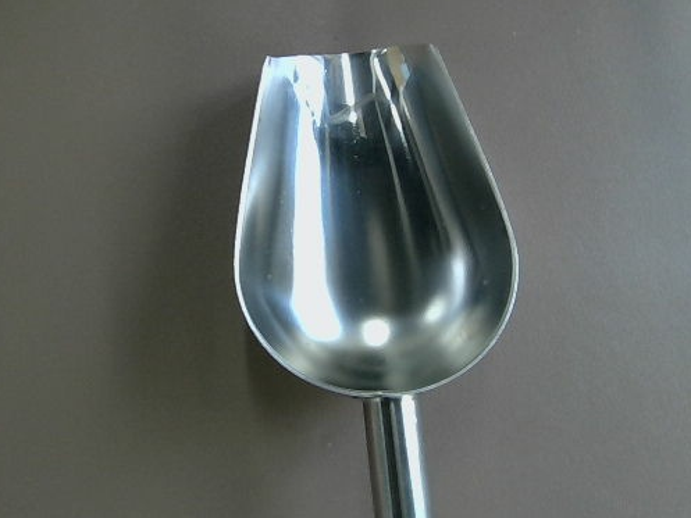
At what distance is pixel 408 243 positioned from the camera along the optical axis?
24.5cm

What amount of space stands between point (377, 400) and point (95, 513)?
4.87 inches

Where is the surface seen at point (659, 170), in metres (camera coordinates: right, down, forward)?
(0.130, -0.037, 0.271)

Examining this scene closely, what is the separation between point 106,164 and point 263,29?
3.51 inches

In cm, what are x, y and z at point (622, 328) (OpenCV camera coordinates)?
(11.0, 2.8, 26.3)

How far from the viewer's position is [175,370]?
257 millimetres

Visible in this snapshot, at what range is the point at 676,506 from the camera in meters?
0.255

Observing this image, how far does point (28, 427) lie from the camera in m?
0.252

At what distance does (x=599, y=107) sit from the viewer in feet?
0.899

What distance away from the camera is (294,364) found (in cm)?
21.6

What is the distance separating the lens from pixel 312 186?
0.248 m

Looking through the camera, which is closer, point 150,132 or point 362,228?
point 362,228

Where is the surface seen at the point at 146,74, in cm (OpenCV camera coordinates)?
(-8.6, -8.0, 27.2)

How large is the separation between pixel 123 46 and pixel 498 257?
182 millimetres

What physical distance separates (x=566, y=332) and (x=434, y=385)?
78 millimetres

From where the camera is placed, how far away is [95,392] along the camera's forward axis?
25.5 centimetres

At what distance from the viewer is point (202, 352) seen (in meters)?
0.258

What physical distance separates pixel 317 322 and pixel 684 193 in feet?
0.532

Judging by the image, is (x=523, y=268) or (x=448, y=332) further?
(x=523, y=268)

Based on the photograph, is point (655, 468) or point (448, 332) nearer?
point (448, 332)

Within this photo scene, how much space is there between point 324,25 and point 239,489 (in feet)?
0.641
